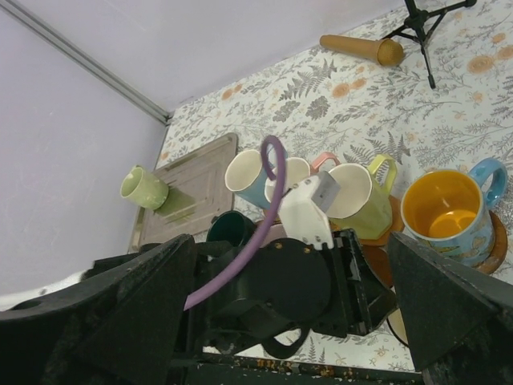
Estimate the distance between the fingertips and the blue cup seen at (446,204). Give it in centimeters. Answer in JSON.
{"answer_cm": 35.9}
